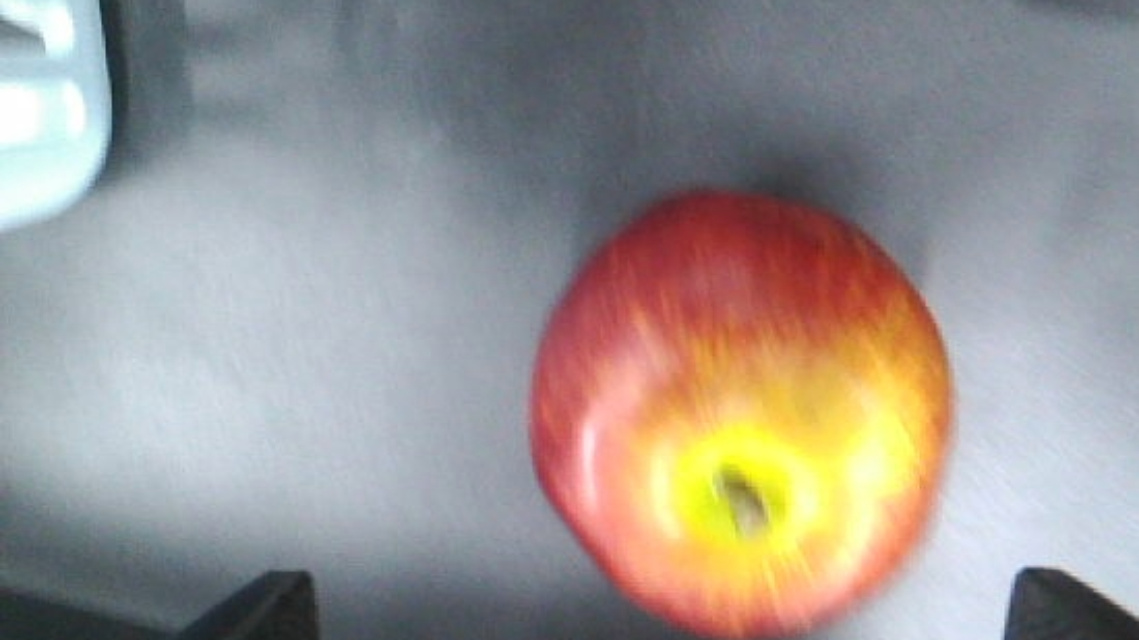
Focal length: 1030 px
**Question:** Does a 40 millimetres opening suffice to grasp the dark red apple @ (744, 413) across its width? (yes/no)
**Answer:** No

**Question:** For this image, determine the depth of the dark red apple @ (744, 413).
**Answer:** 0.146 metres

